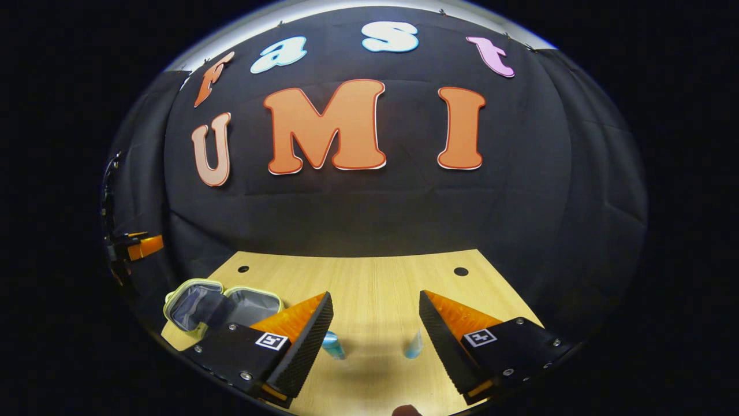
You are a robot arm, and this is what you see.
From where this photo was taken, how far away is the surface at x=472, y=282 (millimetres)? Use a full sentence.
The camera is separated from the surface at x=472, y=282 by 481 mm.
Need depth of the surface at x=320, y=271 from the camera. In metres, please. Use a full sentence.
The surface at x=320, y=271 appears at a camera distance of 0.608 m.
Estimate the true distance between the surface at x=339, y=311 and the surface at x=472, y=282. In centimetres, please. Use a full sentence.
The distance separating the surface at x=339, y=311 and the surface at x=472, y=282 is roughly 41.1 cm.
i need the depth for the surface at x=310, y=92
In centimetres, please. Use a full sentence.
The surface at x=310, y=92 has a depth from the camera of 38.9 cm.
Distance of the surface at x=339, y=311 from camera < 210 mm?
Nope
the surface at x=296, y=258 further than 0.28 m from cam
Yep
